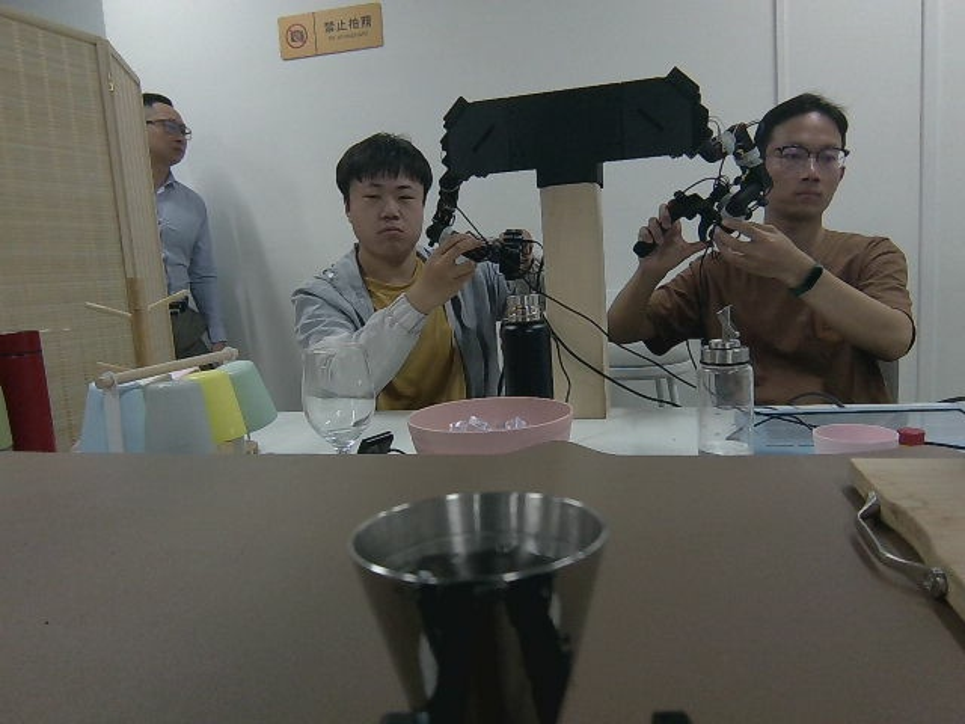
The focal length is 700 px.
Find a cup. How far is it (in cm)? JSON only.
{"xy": [477, 579], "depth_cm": 16.8}
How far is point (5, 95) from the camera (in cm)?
159.5
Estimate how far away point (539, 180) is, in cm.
115.8
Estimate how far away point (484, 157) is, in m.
1.179
